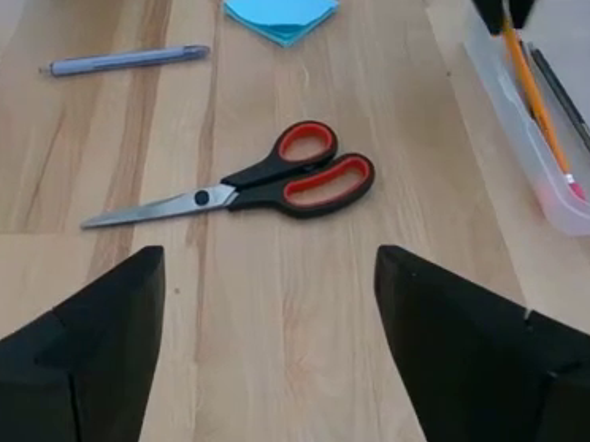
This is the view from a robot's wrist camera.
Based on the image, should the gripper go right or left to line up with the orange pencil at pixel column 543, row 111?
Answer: right
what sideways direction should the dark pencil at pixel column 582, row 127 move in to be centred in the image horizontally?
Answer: left
